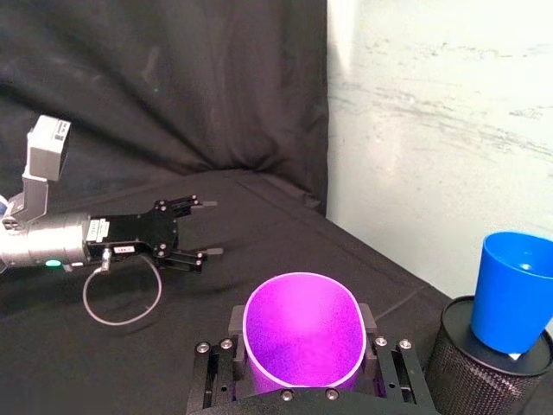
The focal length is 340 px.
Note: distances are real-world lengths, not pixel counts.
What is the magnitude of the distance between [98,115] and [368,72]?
0.630 meters

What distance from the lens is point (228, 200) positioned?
0.735 metres

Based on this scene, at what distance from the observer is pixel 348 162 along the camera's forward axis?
991mm

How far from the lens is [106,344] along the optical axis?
397mm

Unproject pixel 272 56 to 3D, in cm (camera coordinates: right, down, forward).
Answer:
(-0.7, -33.6, 75.3)

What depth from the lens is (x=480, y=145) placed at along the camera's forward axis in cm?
64.1

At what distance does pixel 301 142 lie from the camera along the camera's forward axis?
85.6 cm

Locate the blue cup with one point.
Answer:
(514, 295)

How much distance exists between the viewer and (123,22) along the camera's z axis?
25.27 inches

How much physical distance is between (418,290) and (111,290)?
43.2cm

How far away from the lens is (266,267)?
1.726 ft

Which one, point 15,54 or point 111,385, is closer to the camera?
point 111,385

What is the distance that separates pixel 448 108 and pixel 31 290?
2.596 ft

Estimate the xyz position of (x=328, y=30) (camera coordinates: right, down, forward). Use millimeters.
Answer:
(144, -485, 924)

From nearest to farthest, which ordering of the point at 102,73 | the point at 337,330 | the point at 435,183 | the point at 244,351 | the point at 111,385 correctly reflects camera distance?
the point at 244,351 < the point at 337,330 < the point at 111,385 < the point at 102,73 < the point at 435,183

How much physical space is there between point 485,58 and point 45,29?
0.779 m

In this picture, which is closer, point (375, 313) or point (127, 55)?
point (375, 313)

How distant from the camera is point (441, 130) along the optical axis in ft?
2.315
